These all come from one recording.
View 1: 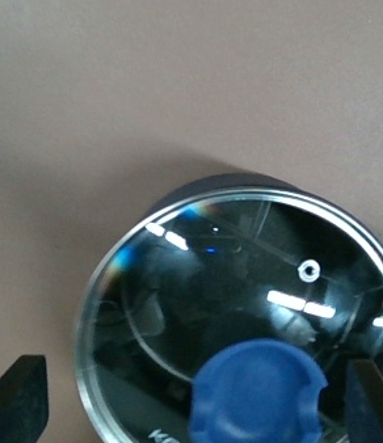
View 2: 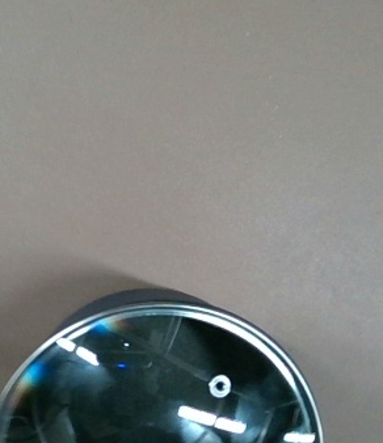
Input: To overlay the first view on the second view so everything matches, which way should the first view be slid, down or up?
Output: down
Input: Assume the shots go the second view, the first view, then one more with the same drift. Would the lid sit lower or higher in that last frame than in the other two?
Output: higher
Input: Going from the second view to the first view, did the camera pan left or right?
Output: left
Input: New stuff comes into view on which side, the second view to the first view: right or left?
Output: left
